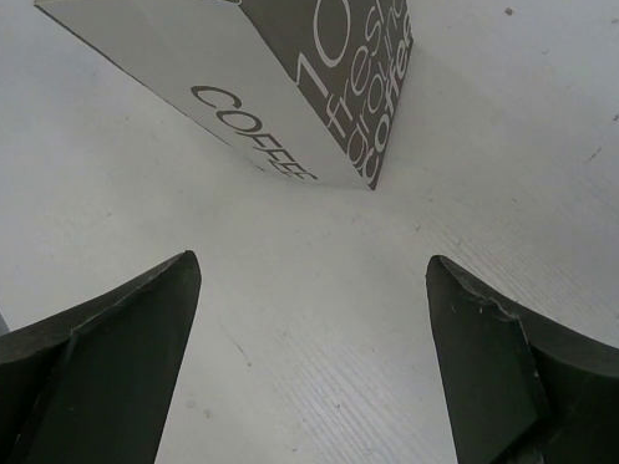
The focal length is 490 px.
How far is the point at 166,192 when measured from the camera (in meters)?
0.419

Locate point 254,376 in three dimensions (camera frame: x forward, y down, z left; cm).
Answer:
(36.3, 10.5, 4.0)

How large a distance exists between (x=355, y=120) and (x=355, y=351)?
16.1cm

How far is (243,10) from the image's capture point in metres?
0.163

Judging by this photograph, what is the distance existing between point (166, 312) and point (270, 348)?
251 millimetres

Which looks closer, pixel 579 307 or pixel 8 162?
pixel 579 307

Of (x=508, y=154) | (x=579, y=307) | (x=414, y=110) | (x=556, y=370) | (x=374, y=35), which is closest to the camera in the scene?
(x=556, y=370)

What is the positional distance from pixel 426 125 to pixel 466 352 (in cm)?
27.9

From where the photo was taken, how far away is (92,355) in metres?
0.086

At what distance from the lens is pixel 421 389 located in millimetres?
325

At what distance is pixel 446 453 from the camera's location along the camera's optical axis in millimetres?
313

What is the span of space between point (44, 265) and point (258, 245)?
0.206 metres

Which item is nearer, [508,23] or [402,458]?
[402,458]

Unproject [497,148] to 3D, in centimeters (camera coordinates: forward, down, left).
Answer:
(34.0, -6.0, -13.4)

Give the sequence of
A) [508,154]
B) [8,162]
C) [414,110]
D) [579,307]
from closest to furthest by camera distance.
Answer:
1. [579,307]
2. [508,154]
3. [414,110]
4. [8,162]

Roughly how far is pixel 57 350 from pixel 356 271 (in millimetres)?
286

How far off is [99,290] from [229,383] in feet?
0.473

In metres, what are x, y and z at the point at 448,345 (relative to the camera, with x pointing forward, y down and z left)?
(0.123, 0.029, -0.035)

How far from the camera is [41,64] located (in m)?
0.497

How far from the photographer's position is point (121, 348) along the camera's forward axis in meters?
0.098

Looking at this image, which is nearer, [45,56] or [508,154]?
[508,154]

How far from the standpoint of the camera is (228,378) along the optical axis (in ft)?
1.210

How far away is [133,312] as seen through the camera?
4.06 inches
